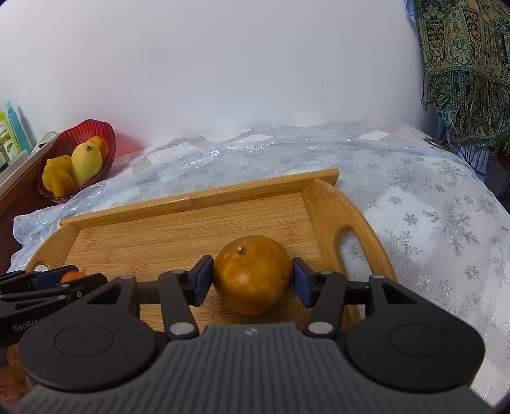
Pick the nearer of the red bowl and the patterned cloth near (441, 227). Answer in JSON.
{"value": "patterned cloth"}

What's the camera's distance to the tray (cm)? Answer in JSON.
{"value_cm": 23.4}

Would a 1.8cm slot accommodate the brownish round fruit near (252, 270) widthwise? Answer in JSON.
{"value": false}

